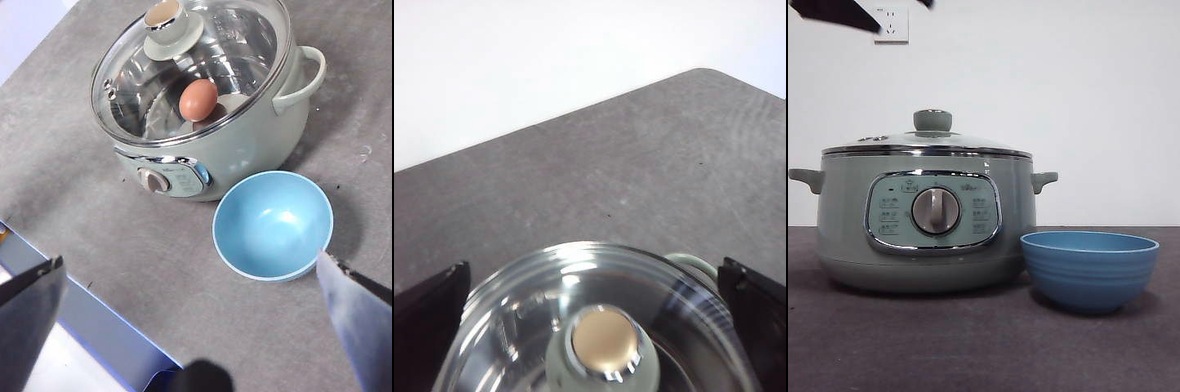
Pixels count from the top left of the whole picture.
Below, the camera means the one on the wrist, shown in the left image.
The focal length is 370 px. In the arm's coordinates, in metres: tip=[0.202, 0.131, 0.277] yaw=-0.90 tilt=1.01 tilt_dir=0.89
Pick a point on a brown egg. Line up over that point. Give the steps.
Brown egg: pixel (198, 98)
Spot straight below the gripper: (287, 380)
Gap right in the picture ≈ -0.054 m
Gap up in the picture ≈ 0.296 m
Picture right, in the arm's axes = (cos(yaw), sin(yaw)) = (cos(-0.90), sin(-0.90)) = (0.622, -0.783)
Picture up, in the arm's axes = (-sin(yaw), cos(yaw)) = (0.783, 0.622)
Move = gap right · picture right + gap up · picture up = -0.054 · (0.622, -0.783) + 0.296 · (0.783, 0.622) = (0.198, 0.226) m
Goal = tip + move = (0.202, 0.131) + (0.198, 0.226) = (0.400, 0.357) m
Distance to move = √(0.198² + 0.226²) = 0.300 m
Lined up to begin with (within 0.02 m)? 0.300 ≥ 0.02, so no
